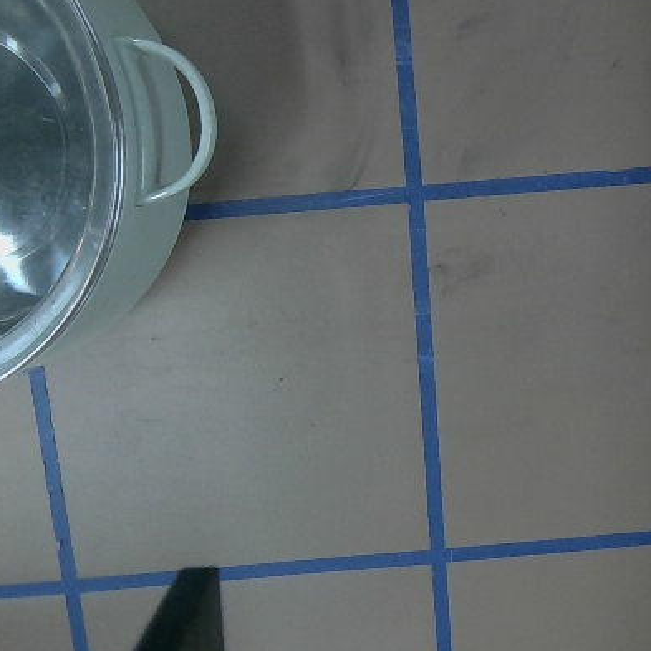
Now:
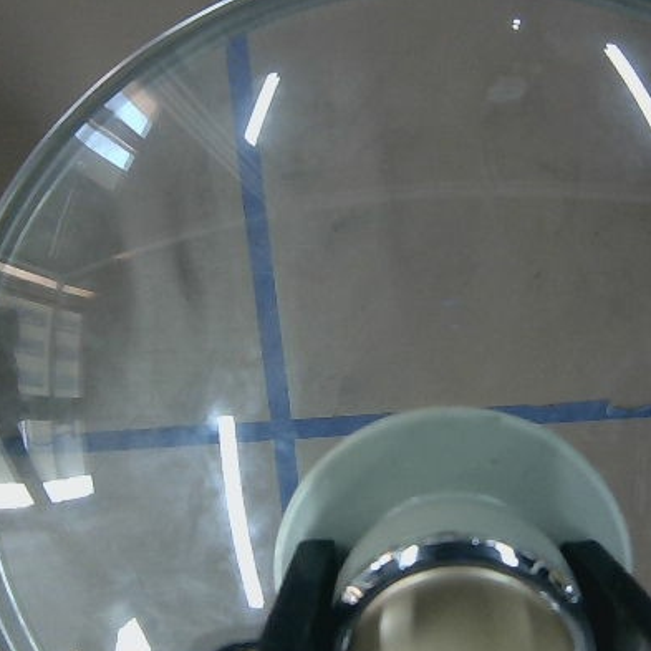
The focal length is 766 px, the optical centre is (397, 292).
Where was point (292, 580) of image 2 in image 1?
on the gripper
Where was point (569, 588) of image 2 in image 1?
moved
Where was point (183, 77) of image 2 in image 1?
out of view
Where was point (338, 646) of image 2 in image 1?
moved
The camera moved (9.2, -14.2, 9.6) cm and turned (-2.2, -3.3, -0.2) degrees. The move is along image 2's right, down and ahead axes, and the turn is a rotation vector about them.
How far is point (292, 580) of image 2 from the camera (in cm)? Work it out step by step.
Same point in image 1: it moves with the camera, so can't triangulate
Depth by eye ≈ 13.5 cm
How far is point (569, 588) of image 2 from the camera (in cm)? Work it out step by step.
Same point in image 1: it moved, so can't triangulate
Depth by eye ≈ 12.6 cm
